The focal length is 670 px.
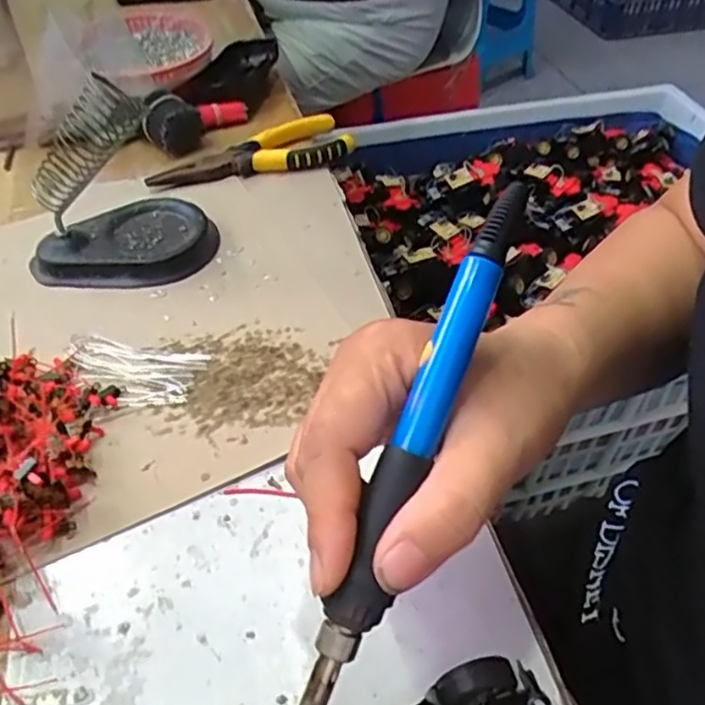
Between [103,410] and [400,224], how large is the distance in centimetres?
79.7

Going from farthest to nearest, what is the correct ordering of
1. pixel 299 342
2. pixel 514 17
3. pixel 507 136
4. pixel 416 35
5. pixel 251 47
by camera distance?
pixel 514 17
pixel 507 136
pixel 416 35
pixel 251 47
pixel 299 342

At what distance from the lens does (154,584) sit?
0.293 m

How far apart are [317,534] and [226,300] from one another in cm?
24.9

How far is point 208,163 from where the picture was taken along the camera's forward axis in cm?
50.9

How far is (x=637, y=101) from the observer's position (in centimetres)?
128.5

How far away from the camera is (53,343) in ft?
1.309

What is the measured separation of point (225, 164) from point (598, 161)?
2.982ft

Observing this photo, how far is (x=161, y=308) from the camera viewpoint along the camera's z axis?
0.413m

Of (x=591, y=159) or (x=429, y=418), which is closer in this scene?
(x=429, y=418)

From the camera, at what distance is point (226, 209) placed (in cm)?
47.9

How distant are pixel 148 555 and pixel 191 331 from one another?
0.142 meters

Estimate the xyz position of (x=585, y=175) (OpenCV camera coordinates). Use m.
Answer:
(0.420, -0.318, 1.198)

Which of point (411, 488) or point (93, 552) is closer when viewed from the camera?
point (411, 488)

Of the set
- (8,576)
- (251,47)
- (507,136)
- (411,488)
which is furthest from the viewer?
(507,136)

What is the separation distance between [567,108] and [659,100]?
0.182m

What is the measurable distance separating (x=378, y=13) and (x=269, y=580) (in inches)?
38.32

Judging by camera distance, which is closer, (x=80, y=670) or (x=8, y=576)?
(x=80, y=670)

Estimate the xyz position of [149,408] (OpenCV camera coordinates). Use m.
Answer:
(-0.109, 0.030, 0.358)

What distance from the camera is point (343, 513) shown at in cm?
19.2

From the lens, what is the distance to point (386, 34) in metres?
1.074

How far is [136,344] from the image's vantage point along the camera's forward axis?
1.282 ft

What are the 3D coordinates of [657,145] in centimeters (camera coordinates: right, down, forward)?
(55.6, -37.7, 121.2)
